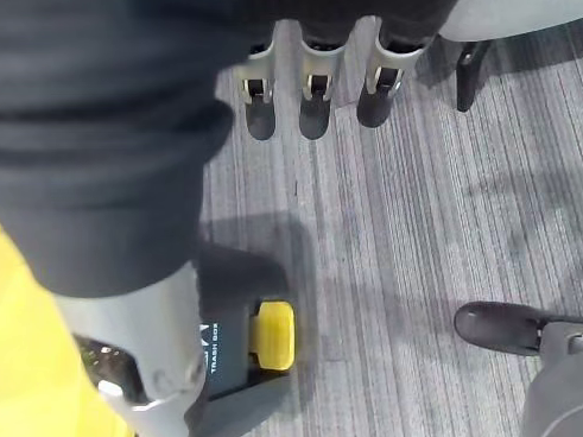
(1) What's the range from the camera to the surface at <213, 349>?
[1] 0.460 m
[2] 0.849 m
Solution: 1
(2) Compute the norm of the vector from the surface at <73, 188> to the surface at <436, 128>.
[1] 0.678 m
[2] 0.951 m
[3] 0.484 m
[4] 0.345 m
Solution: 1
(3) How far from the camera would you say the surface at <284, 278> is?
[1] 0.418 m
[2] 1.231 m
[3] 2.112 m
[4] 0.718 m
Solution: 4
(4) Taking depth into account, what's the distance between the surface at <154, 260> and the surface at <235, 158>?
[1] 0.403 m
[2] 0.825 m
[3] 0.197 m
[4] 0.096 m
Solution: 2
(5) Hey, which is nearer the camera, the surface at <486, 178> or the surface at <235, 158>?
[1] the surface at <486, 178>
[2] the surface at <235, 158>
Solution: 1
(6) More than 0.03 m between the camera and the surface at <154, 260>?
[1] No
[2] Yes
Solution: 2
